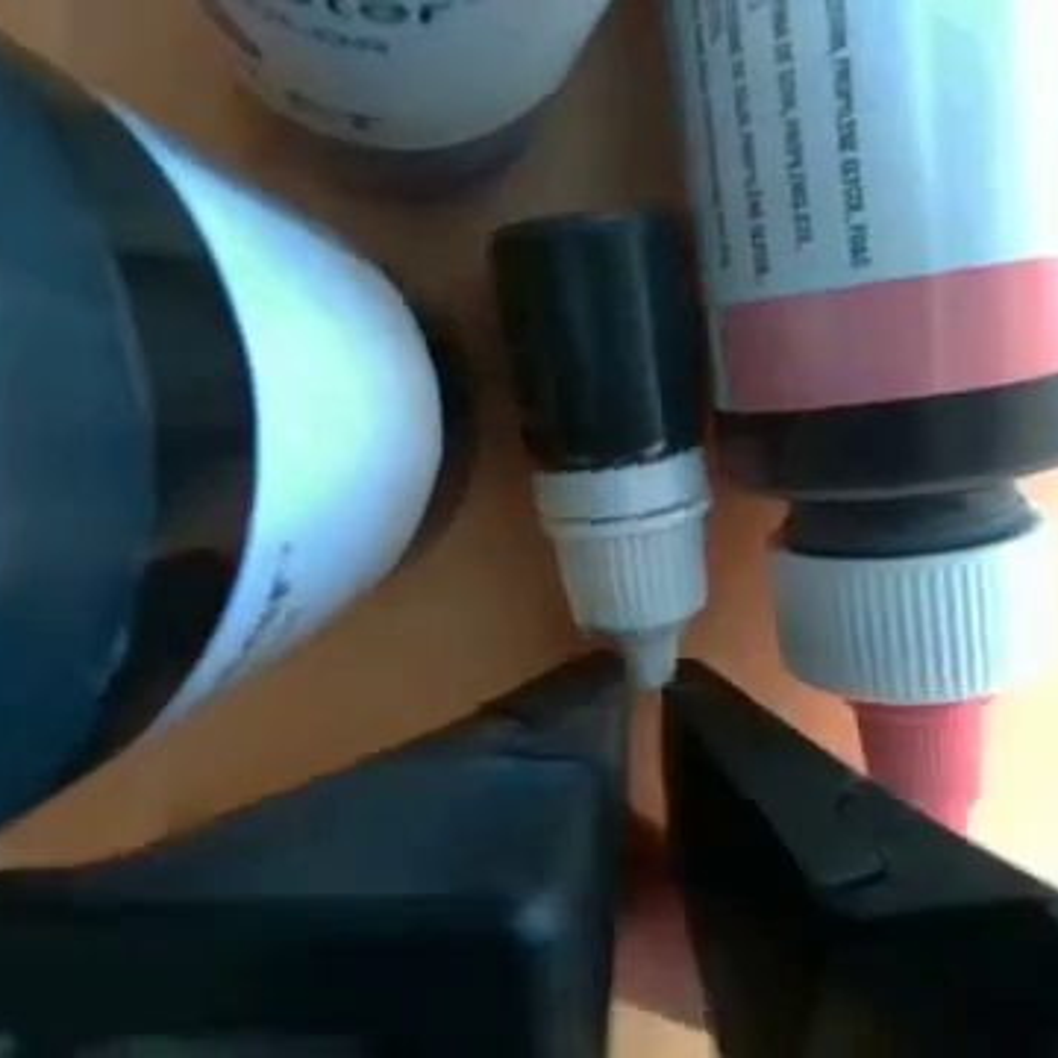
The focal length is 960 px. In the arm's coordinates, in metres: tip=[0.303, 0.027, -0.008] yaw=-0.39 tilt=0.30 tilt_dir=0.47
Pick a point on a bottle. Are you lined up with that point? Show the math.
Bottle: at (880, 113)
Spot straight below the gripper: (642, 679)
Gap right in the image ≈ 0.010 m
Gap up in the image ≈ 0.056 m
Image right, in the arm's axes = (cos(yaw), sin(yaw)) = (cos(-0.39), sin(-0.39)) = (0.925, -0.380)
Image up, in the arm's axes = (-sin(yaw), cos(yaw)) = (0.380, 0.925)
Move = gap right × image right + gap up × image up = 0.010 × (0.925, -0.380) + 0.056 × (0.380, 0.925) = (0.031, 0.048) m
Target = tip + move = (0.303, 0.027) + (0.031, 0.048) = (0.334, 0.075) m
Length of the move = √(0.031² + 0.048²) = 0.057 m
Lined up (within 0.02 m)? 0.057 ≥ 0.02, so no
